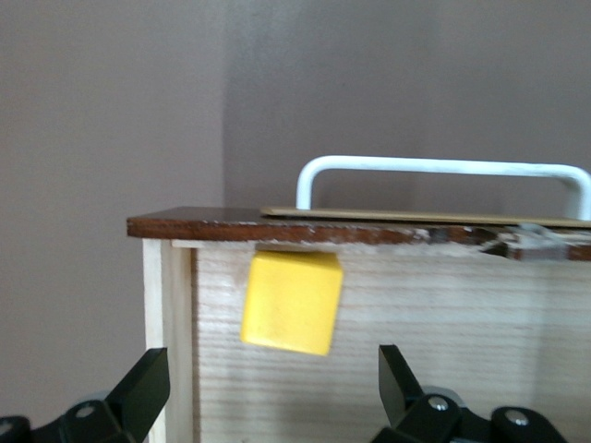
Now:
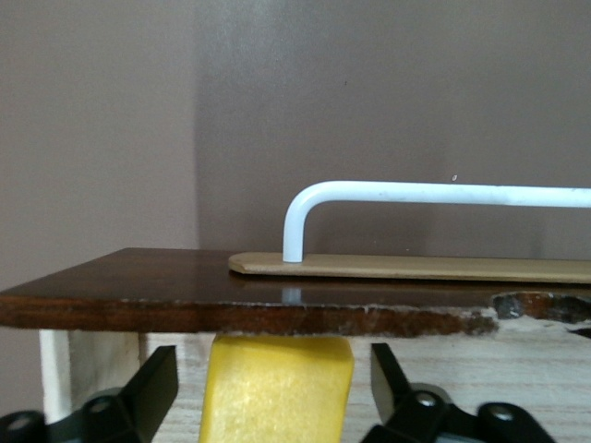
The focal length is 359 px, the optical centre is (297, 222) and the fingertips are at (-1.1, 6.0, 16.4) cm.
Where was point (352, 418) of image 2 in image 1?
[344, 331]
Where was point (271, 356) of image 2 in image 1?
[291, 264]
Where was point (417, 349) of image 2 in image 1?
[391, 280]
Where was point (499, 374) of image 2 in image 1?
[450, 299]
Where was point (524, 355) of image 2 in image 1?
[467, 286]
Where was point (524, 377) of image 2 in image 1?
[468, 302]
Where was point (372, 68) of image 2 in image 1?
[365, 73]
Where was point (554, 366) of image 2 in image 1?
[490, 294]
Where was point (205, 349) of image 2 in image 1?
[239, 278]
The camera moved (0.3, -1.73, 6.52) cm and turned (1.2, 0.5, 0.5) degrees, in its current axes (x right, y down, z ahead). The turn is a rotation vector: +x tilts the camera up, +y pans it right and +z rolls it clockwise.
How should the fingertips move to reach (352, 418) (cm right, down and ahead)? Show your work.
Match in image 1: (344, 331)
Lens distortion: small
Corrected for the turn = (344, 331) rotated by (-1.2, -0.5, -0.5) degrees = (342, 339)
Shift in y = 339 - 418 = -79 px
Pixels from centre = 339 - 222 = 117 px
Depth = (focal length × move down - pixels from centre × move ahead) / shift = (359 × (-1.73) - 117 × 6.52) / (-79) = (-621.07 - 762.84) / (-79) = -1383.91 / (-79) = 17.5 cm
Right of the camera = (x - centre x) × depth / focal length = (352 - 297) × 17.5 / 359 = 2.7 cm
Down from the camera = (y - centre y) × depth / focal length = (418 - 222) × 17.5 / 359 = 9.6 cm
From the fingertips = (right, down, depth) - fingertips = (2.7, 9.6, 17.5) - (-1.1, 6.0, 16.4) = (3.8, 3.6, 1.1) cm
Is that point where the fingertips would close? no
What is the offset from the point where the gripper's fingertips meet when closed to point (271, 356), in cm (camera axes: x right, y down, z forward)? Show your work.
Match in image 1: (291, 264)
Lens distortion: small
Corrected for the turn = (291, 264) rotated by (-1.2, -0.5, -0.5) degrees = (288, 272)
Shift in y = 272 - 356 = -84 px
Pixels from centre = 272 - 222 = 50 px
Depth = (focal length × move down - pixels from centre × move ahead) / shift = (359 × (-1.73) - 50 × 6.52) / (-84) = (-621.07 - 326) / (-84) = -947.07 / (-84) = 11.3 cm
Right of the camera = (x - centre x) × depth / focal length = (271 - 297) × 11.3 / 359 = -0.8 cm
Down from the camera = (y - centre y) × depth / focal length = (356 - 222) × 11.3 / 359 = 4.2 cm
From the fingertips = (right, down, depth) - fingertips = (-0.8, 4.2, 11.3) - (-1.1, 6.0, 16.4) = (0.3, -1.8, -5.1) cm
Is that point where the fingertips would close? no
